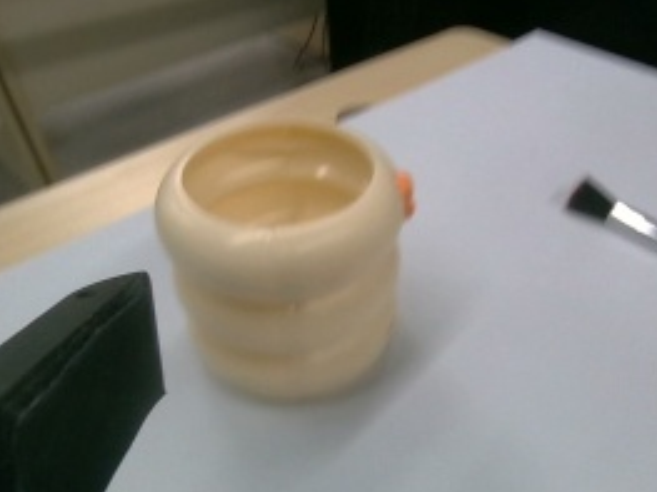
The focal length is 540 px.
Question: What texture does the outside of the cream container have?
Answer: Thick rounded horizontal ridges

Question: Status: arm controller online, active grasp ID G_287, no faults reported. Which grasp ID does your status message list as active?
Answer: G_287

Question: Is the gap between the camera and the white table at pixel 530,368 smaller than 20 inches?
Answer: Yep.

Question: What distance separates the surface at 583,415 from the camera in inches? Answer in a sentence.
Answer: Relative to the camera, the surface at 583,415 sits at a depth of 9.5 inches.

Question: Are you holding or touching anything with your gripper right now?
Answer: No, nothing can be seen held or touched by the gripper.

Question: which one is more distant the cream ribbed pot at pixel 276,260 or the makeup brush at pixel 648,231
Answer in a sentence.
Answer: Of the cream ribbed pot at pixel 276,260 and the makeup brush at pixel 648,231, the more distant from the viewpoint is the makeup brush.

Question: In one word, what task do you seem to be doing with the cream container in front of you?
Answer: Reaching

